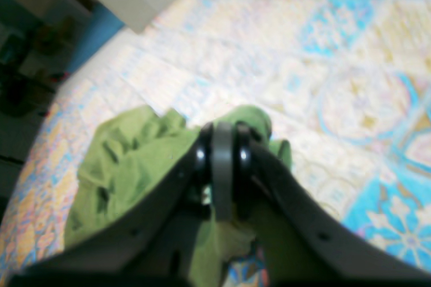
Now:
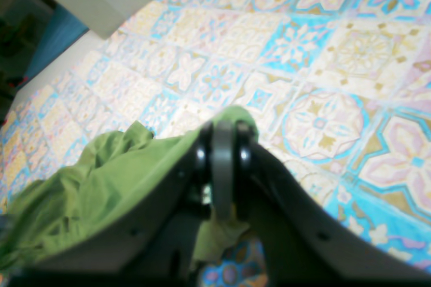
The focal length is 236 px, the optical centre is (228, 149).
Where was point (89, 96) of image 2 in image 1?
[124, 88]
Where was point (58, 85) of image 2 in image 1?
[96, 79]
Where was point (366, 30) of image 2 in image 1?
[413, 7]
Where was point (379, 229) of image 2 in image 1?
[428, 209]
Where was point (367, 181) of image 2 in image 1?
[414, 160]
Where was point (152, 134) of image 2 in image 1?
[184, 119]
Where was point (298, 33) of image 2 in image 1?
[337, 16]
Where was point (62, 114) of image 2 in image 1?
[99, 104]
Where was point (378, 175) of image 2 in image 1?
[428, 154]
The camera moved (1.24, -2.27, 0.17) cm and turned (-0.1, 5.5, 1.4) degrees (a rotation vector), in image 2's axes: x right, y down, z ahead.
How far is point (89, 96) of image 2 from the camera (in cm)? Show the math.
Same point in image 1: (124, 88)
Lens distortion: small
Corrected for the turn = (124, 88) rotated by (0.1, -5.5, -1.4) degrees = (94, 88)
Disparity in y = 88 - 96 = -8 px, too small to triangulate
Depth by eye ≈ 57.7 cm
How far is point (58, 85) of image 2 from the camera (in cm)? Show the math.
Same point in image 1: (96, 79)
Lens distortion: small
Corrected for the turn = (96, 79) rotated by (0.1, -5.5, -1.4) degrees = (63, 78)
Disparity in y = 78 - 85 = -7 px, too small to triangulate
Depth by eye ≈ 72.8 cm
